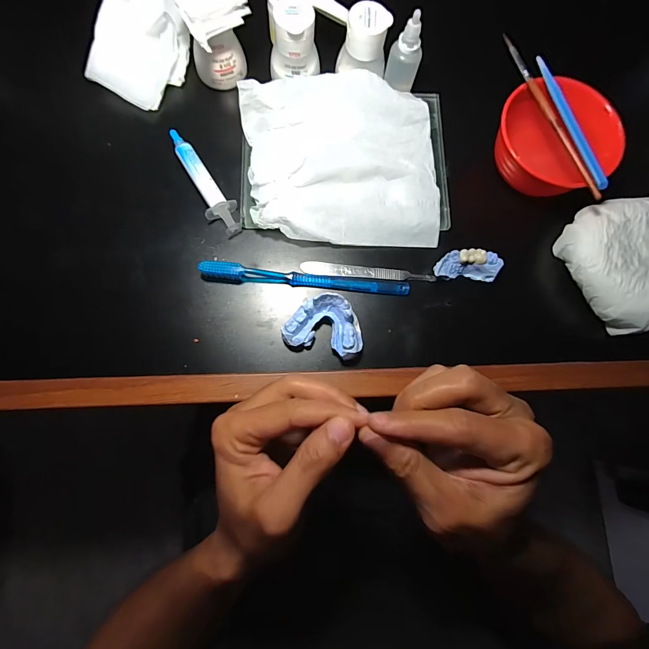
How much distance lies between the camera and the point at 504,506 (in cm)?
18.4

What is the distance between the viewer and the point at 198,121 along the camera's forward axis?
1.159 feet

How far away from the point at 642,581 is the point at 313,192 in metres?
1.248

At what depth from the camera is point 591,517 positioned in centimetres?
100.3

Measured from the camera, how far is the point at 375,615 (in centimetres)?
33.2

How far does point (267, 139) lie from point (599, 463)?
3.940ft

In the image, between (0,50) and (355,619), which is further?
(0,50)

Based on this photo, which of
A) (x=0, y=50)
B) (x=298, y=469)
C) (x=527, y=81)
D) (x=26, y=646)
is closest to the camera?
(x=298, y=469)

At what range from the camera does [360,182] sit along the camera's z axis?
329 mm

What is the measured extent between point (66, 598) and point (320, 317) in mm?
1341

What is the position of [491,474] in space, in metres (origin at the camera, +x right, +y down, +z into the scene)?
(0.090, 0.081, 0.187)

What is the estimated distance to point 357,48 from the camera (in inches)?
12.76

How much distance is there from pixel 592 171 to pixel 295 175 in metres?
0.259

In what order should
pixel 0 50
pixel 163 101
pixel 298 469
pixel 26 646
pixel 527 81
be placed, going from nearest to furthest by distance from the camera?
1. pixel 298 469
2. pixel 527 81
3. pixel 163 101
4. pixel 0 50
5. pixel 26 646

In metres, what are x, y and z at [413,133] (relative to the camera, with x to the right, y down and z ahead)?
(0.087, -0.186, 0.339)

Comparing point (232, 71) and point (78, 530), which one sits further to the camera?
point (78, 530)

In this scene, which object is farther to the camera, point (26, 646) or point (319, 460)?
point (26, 646)

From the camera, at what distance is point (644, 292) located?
29.6cm

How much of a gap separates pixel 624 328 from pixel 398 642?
0.352 meters

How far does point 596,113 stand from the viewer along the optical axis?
1.038ft

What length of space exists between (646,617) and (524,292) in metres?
1.072

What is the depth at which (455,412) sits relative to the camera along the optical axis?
0.183 metres

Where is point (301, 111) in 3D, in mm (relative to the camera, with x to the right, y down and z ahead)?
(-22, -205, 334)
